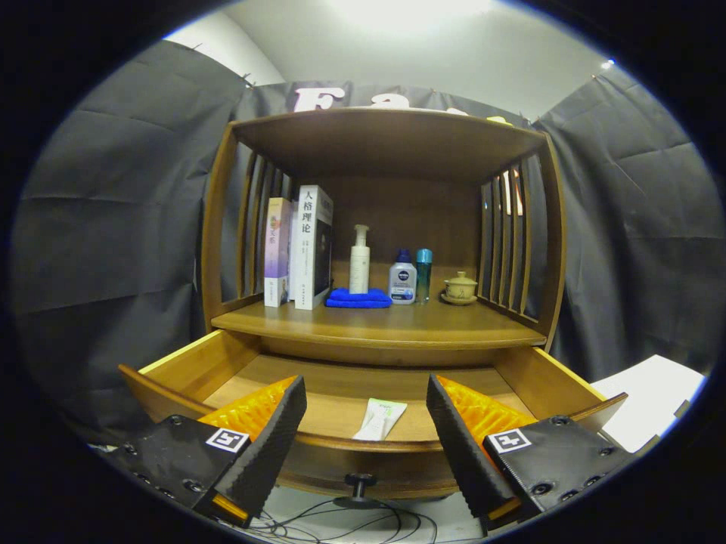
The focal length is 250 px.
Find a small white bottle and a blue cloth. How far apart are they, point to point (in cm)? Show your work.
Small white bottle: at (358, 250), depth ≈ 55.5 cm
Blue cloth: at (375, 299), depth ≈ 50.7 cm
Offset in the image plane ≈ 12.9 cm
Depth offset = 55.5 - 50.7 = 4.8 cm
Straight-line distance = √(offset in the image plane² + depth offset²) = √(12.9² + 4.8²) = 13.8 cm
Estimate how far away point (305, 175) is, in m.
0.616
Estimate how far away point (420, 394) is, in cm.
33.9
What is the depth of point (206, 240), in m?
0.305
